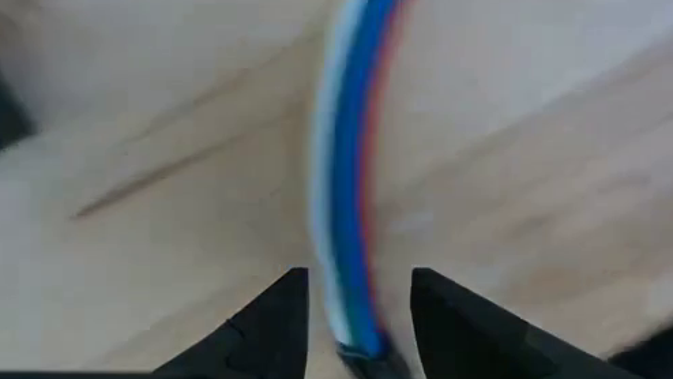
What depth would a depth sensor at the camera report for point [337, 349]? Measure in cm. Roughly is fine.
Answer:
14
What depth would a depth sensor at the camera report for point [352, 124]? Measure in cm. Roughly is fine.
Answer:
12
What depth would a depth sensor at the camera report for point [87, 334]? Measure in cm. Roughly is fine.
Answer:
12
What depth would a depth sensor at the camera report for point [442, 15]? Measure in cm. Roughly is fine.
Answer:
11
